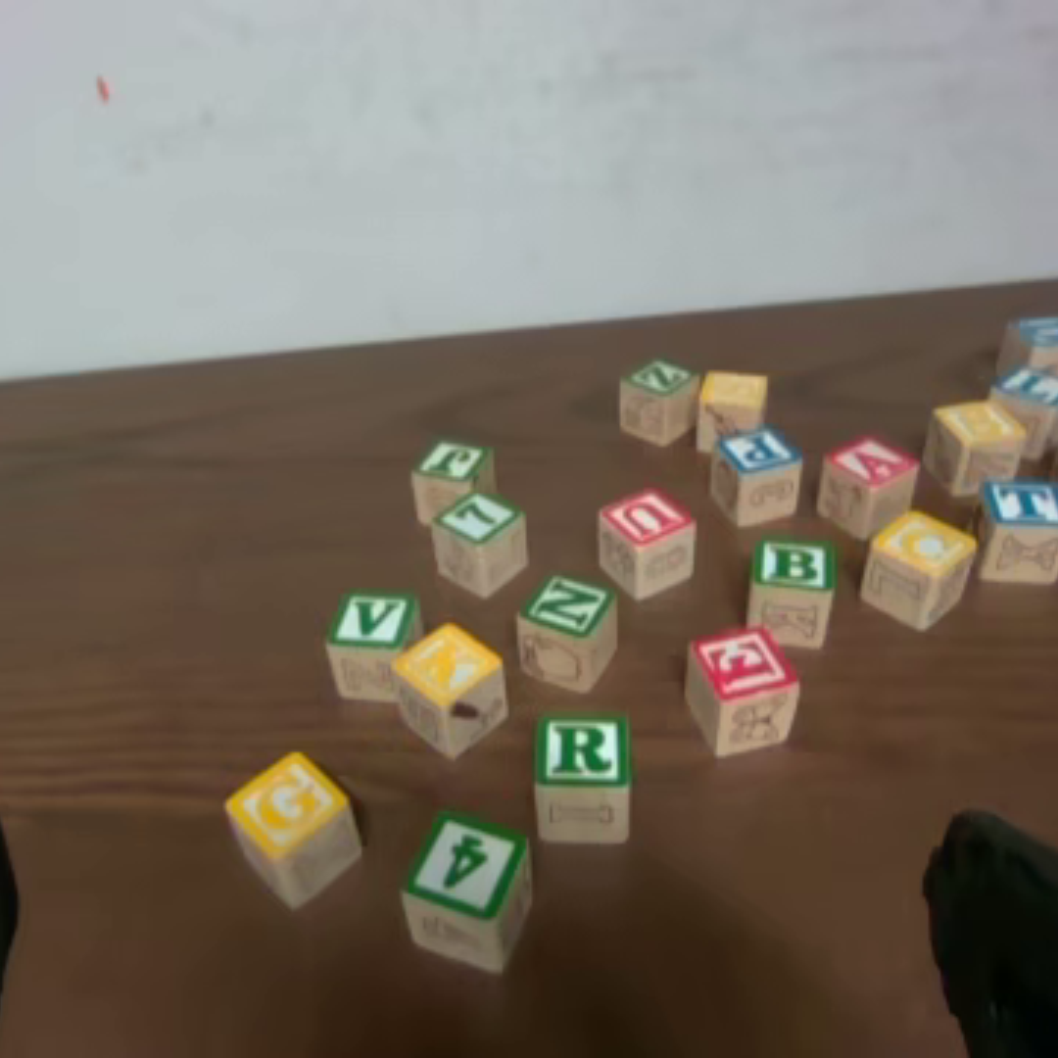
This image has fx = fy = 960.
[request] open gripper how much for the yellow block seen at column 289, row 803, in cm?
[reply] Approximately 3 centimetres.
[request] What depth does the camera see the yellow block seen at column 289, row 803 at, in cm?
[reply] 30 centimetres from the camera.
